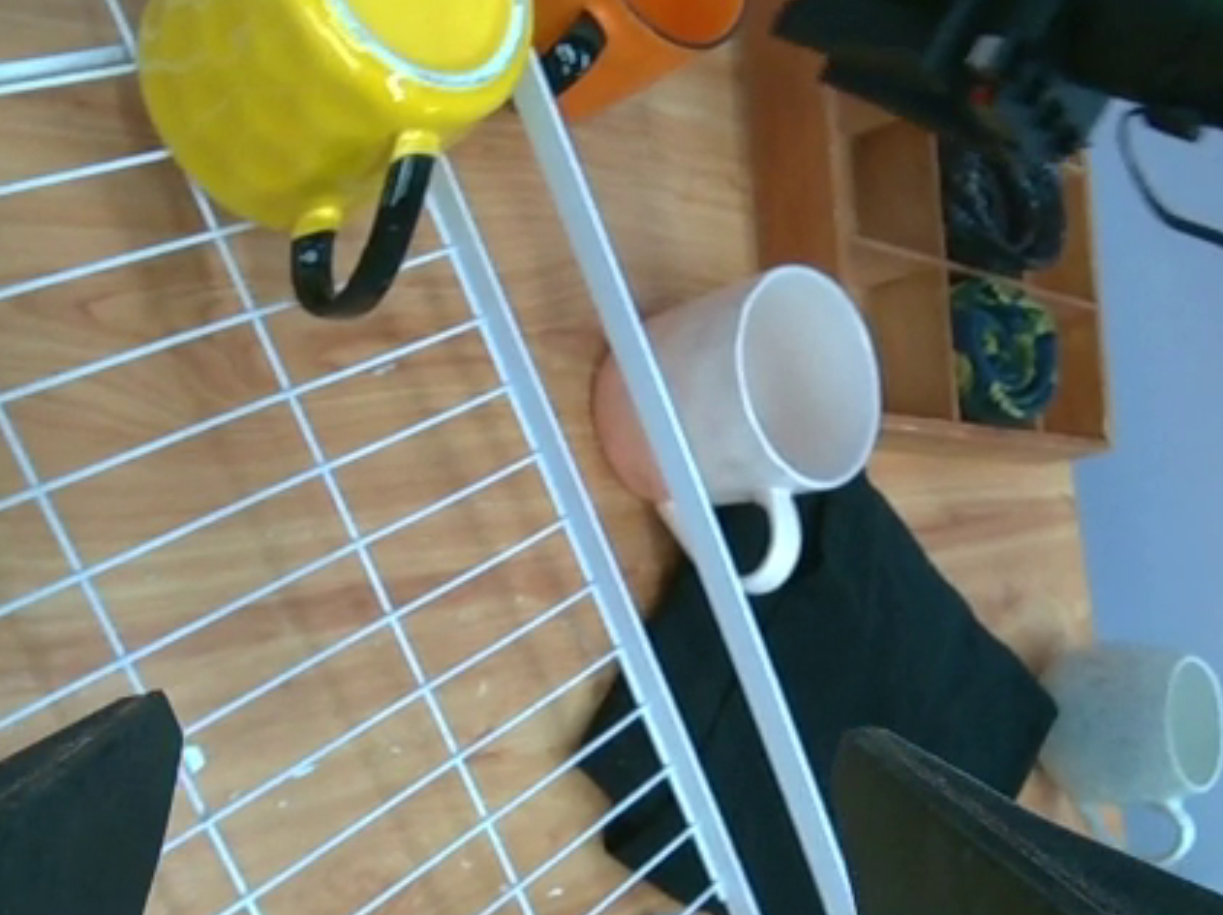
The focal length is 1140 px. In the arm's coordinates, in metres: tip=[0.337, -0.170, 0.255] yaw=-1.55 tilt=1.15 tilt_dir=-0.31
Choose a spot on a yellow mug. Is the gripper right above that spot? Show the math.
Yellow mug: at (344, 27)
Going straight down, the gripper lands at: (30, 747)
Gap right in the picture ~ 0.023 m
Gap up in the picture ~ 0.174 m
Picture right, in the arm's axes = (cos(yaw), sin(yaw)) = (cos(-1.55), sin(-1.55)) = (0.021, -1.000)
Picture up, in the arm's axes = (-sin(yaw), cos(yaw)) = (1.000, 0.021)
Move = gap right * picture right + gap up * picture up = 0.023 * (0.021, -1.000) + 0.174 * (1.000, 0.021) = (0.174, -0.019) m
Goal = tip + move = (0.337, -0.170) + (0.174, -0.019) = (0.511, -0.189) m
Distance to move = sqrt(0.174**2 + (-0.019)**2) = 0.175 m
Lined up (within 0.02 m)? 0.175 >= 0.02, so no
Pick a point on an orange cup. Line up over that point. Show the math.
Orange cup: at (620, 36)
Going straight down, the gripper lands at: (30, 747)
Gap right in the picture ~ 0.158 m
Gap up in the picture ~ 0.262 m
Picture right, in the arm's axes = (cos(yaw), sin(yaw)) = (cos(-1.55), sin(-1.55)) = (0.021, -1.000)
Picture up, in the arm's axes = (-sin(yaw), cos(yaw)) = (1.000, 0.021)
Move = gap right * picture right + gap up * picture up = 0.158 * (0.021, -1.000) + 0.262 * (1.000, 0.021) = (0.265, -0.152) m
Goal = tip + move = (0.337, -0.170) + (0.265, -0.152) = (0.602, -0.322) m
Distance to move = sqrt(0.265**2 + (-0.152)**2) = 0.305 m
Lined up to begin with (within 0.02 m)? 0.305 >= 0.02, so no
